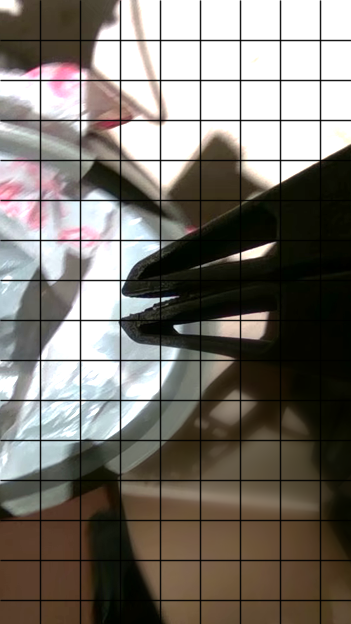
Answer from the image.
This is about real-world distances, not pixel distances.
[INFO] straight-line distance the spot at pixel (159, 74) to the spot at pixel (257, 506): 97 cm
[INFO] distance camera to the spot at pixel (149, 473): 87 cm
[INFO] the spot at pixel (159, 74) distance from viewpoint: 42 cm
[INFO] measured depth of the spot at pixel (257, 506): 108 cm
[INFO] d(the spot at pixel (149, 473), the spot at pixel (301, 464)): 36 cm
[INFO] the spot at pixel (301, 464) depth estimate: 101 cm
